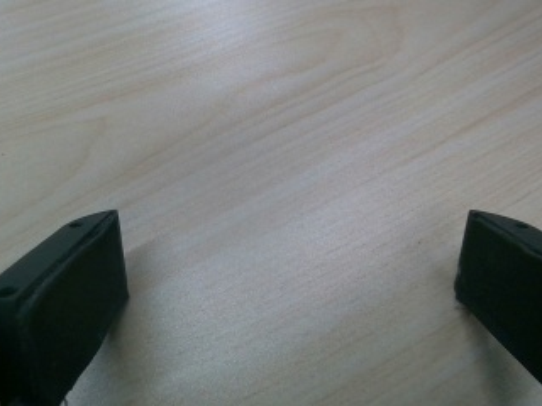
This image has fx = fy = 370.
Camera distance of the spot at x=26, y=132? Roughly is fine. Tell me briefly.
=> It's roughly 123 millimeters from the lens.
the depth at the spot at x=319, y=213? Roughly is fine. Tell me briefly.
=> Somewhere near 114 millimeters.
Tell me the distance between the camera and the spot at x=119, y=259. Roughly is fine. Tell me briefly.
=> Close to 84 millimeters.
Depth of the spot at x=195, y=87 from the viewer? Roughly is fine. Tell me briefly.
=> Roughly 135 millimeters.
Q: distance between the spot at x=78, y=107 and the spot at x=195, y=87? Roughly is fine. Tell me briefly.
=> Close to 43 millimeters.
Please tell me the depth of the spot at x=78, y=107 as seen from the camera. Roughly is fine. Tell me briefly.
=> About 129 millimeters from the camera.
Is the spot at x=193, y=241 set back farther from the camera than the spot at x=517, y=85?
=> No
